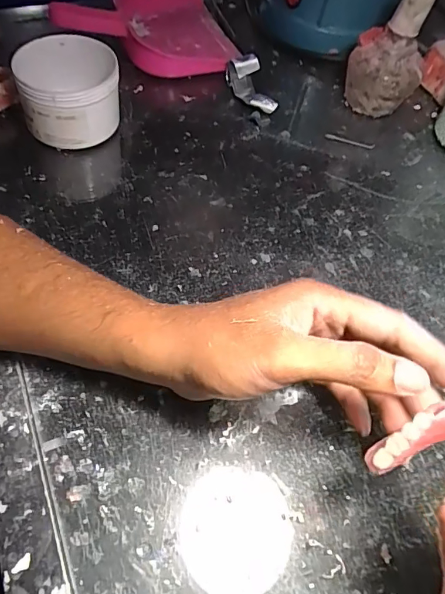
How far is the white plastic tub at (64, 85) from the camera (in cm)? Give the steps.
Edge pixels: (64, 34), (64, 149)
True size ≈ 10.8 cm
Apparent size = 149 − 34 = 115 px
Focal length ≈ 450 px
Depth = focal length × true size ÷ apparent size = 450 × 10.8 ÷ 115 = 42.3 cm
